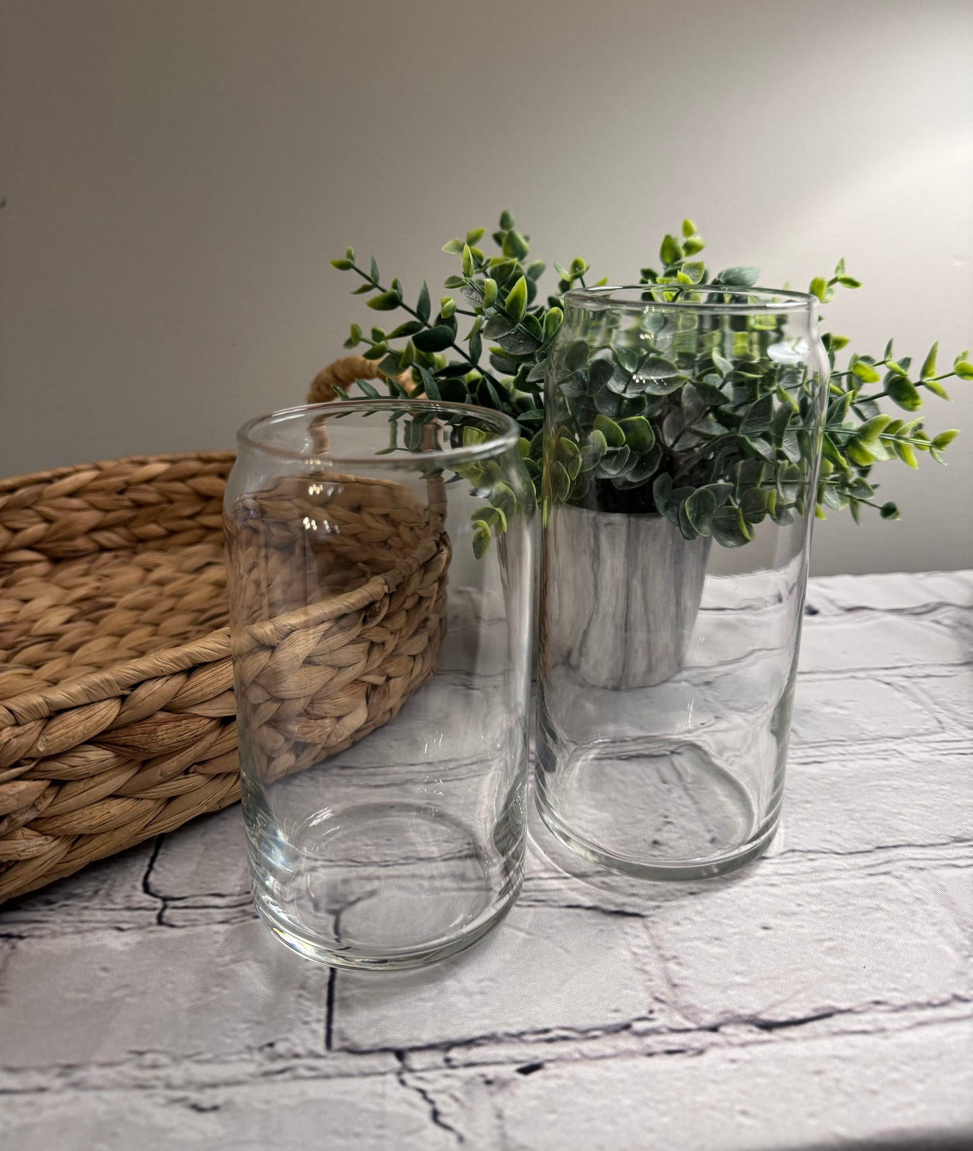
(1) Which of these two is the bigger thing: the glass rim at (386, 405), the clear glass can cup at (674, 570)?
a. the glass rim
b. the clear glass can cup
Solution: b
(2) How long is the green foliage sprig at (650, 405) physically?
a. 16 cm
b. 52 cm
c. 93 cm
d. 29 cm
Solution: a
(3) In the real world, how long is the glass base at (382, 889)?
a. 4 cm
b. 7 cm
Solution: b
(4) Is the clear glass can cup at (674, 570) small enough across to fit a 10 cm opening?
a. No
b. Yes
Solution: b
